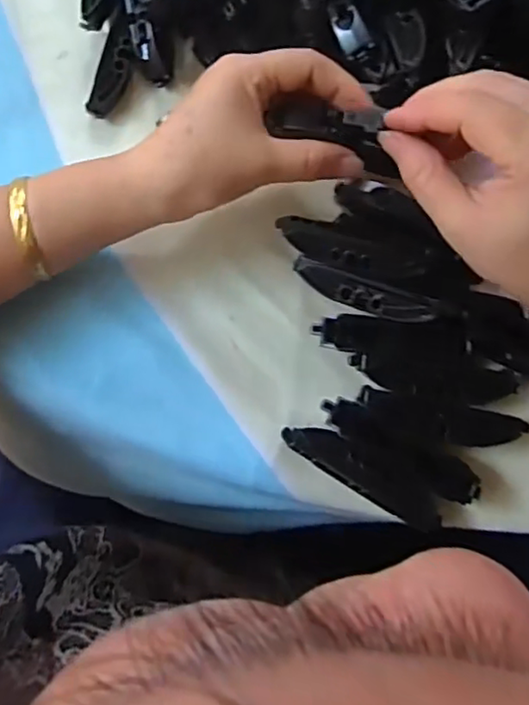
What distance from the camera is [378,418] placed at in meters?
0.324

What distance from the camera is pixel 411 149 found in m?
0.271

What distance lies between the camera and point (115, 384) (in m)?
0.331

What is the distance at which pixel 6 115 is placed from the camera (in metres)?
0.341

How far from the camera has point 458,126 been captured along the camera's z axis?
0.812ft

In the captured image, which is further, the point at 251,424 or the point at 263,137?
the point at 251,424

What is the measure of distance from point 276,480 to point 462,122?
0.633ft

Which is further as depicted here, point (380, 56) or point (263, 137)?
point (380, 56)

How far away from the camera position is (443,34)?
33.0 cm

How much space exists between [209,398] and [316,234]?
103 millimetres

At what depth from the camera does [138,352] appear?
1.089 feet

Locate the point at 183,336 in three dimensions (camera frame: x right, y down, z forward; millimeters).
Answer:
(-44, -10, 333)

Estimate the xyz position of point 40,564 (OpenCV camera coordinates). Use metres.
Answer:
(-0.102, 0.094, 0.287)

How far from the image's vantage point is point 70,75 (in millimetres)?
347

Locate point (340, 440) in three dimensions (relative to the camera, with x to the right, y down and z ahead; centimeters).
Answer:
(3.6, 4.0, 32.1)

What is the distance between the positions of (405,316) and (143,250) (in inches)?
5.59

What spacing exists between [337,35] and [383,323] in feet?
0.516

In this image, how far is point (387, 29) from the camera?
0.321 meters

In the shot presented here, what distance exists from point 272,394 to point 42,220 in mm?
148

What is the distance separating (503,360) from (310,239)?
11.3cm

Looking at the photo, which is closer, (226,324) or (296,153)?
(296,153)
